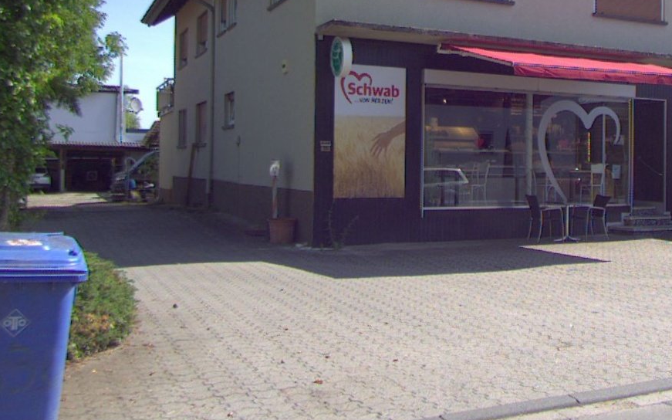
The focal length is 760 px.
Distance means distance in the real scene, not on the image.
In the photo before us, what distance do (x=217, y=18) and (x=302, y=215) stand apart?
9298 millimetres

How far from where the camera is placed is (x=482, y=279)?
9.58m

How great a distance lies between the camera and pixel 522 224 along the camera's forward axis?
48.3 ft

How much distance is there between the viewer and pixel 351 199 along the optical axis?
13488 millimetres

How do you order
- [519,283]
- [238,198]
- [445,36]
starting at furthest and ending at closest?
[238,198], [445,36], [519,283]

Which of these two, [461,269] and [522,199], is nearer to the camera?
[461,269]

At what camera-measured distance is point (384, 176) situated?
44.8 feet

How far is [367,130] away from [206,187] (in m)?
9.19

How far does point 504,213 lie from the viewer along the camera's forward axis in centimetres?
1459

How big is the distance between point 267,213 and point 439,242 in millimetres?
3229

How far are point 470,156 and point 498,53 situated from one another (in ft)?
18.4

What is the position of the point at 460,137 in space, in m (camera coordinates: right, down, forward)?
(3.29, -1.81, 19.76)

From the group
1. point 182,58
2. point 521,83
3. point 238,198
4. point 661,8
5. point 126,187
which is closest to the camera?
point 521,83

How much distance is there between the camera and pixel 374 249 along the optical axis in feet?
40.1

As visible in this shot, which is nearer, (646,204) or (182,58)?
(646,204)

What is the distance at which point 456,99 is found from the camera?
65.3 feet

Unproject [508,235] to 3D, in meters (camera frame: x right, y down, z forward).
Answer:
(3.30, 0.47, 14.25)

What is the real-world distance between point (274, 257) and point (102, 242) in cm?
375

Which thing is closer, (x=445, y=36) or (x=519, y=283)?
(x=519, y=283)

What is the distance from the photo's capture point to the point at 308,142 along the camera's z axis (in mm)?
13277

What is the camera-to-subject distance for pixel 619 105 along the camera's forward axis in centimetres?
1654

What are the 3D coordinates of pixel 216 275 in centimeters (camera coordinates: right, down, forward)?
(-147, 78, 1000)

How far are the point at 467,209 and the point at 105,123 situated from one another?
42.3 metres
